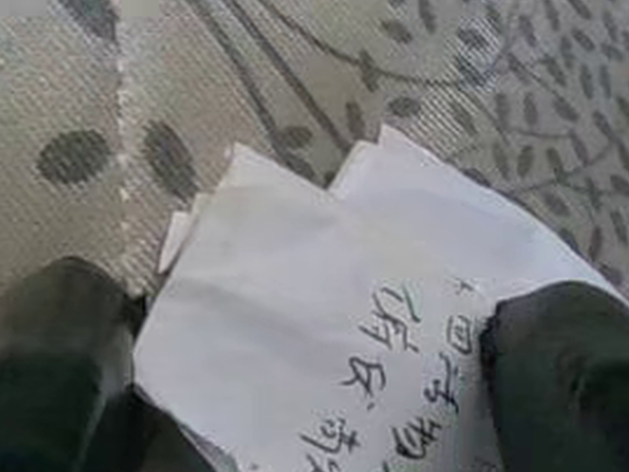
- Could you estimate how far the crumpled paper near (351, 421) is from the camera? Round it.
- 9 centimeters
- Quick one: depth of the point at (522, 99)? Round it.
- 13 centimeters
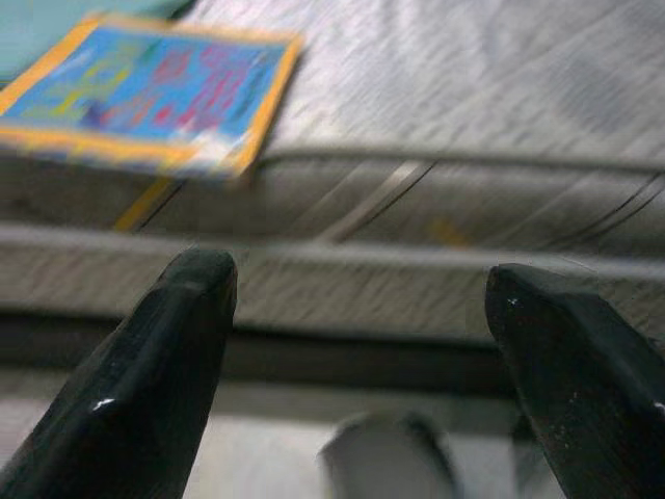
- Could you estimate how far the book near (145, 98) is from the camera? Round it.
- 28 centimeters
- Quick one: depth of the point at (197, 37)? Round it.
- 33 centimeters
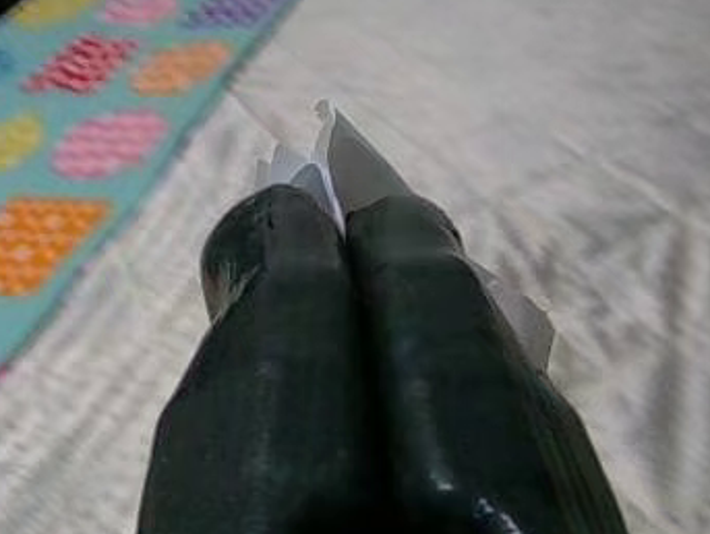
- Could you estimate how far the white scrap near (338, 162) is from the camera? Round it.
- 11 centimeters
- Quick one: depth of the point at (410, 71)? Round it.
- 86 centimeters
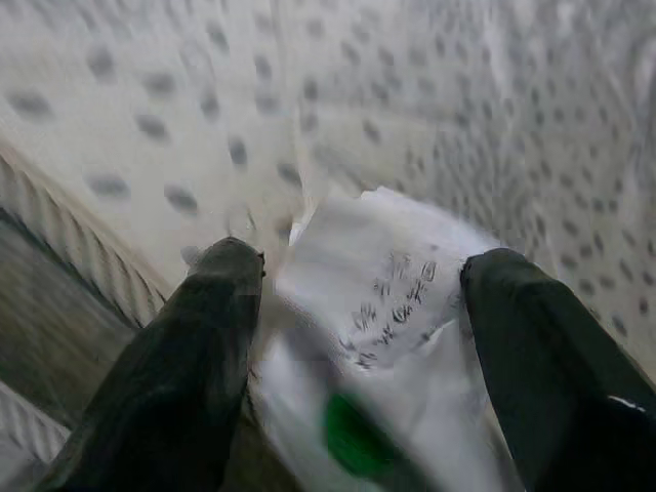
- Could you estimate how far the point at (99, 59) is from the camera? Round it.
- 10 centimeters
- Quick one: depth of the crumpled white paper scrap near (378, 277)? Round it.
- 10 centimeters
